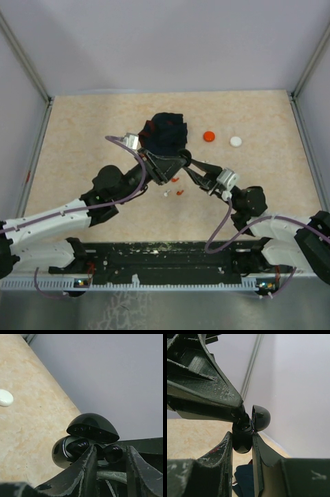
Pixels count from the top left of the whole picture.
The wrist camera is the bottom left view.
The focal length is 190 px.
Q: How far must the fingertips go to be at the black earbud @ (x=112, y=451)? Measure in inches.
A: 0.4 inches
